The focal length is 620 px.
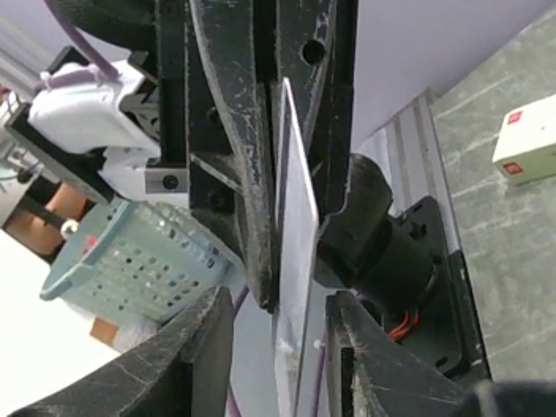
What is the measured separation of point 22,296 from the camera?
3001 millimetres

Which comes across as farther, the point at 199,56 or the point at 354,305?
the point at 199,56

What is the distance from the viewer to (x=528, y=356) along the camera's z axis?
39.4 cm

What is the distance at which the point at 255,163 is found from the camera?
0.582 feet

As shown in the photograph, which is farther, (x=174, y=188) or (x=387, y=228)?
(x=387, y=228)

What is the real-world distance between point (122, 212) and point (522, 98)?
0.488 m

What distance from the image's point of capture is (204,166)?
0.216 m

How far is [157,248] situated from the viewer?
2.736ft

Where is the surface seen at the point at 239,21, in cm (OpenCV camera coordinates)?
(-1.2, -5.9, 19.6)

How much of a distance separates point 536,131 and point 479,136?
0.124 meters

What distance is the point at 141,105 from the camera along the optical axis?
1.321 ft

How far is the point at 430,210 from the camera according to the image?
0.563m

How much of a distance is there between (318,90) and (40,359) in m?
3.003

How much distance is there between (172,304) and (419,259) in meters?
0.508

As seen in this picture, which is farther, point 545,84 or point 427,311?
point 545,84

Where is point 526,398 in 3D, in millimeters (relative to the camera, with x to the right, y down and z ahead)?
(14, 10, 33)

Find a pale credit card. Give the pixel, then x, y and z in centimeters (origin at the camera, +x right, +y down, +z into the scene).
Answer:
[297,262], at (0.4, 1.2, 13.4)

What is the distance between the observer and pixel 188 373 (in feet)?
0.314
